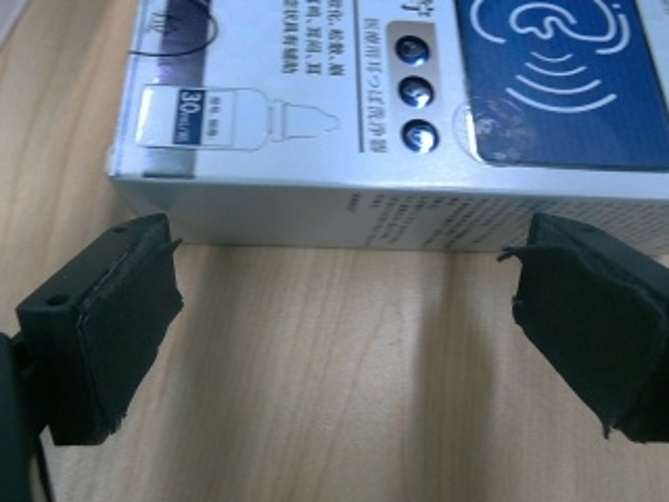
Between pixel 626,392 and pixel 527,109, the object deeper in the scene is pixel 527,109.
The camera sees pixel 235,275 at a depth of 11.3 centimeters.
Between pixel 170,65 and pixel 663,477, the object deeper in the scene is pixel 663,477.
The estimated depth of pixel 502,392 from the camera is 11.3 centimeters.
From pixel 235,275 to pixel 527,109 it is 7.7 centimeters.
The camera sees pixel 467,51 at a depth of 10.2 centimeters.
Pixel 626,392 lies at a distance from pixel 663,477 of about 6.2 centimeters.
